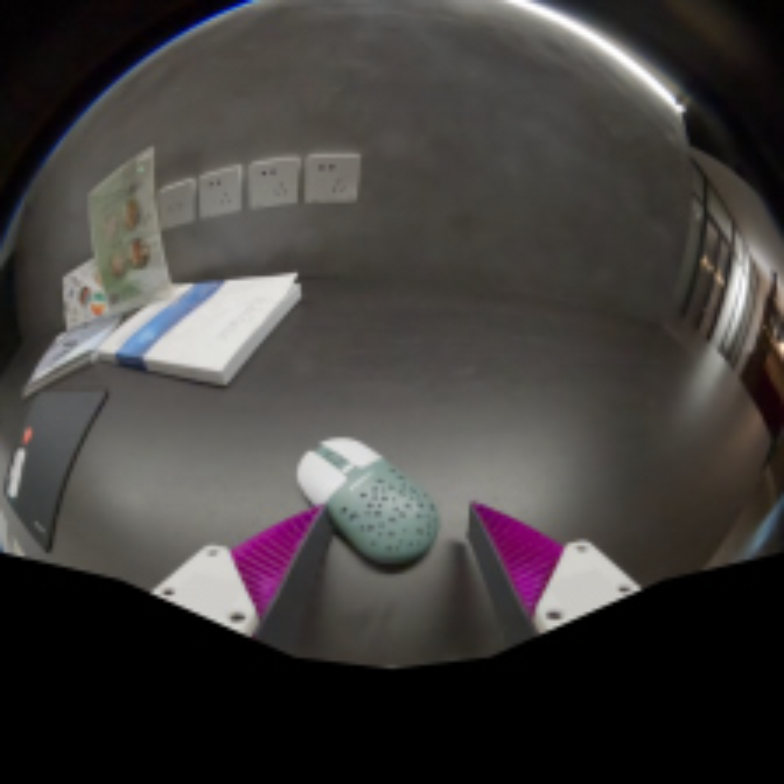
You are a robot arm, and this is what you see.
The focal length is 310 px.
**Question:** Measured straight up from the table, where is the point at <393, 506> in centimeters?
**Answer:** 3.8

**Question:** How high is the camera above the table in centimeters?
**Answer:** 19.8

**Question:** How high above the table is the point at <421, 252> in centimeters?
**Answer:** 5.8

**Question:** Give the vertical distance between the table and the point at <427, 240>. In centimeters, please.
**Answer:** 8.3

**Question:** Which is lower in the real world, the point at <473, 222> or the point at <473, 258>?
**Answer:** point at <473, 258>

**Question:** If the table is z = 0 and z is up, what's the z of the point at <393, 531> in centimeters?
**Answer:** 3.3

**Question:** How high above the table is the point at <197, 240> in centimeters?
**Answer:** 10.4

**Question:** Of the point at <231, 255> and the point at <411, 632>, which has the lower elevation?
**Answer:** point at <411, 632>

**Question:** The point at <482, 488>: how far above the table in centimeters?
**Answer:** 0.0

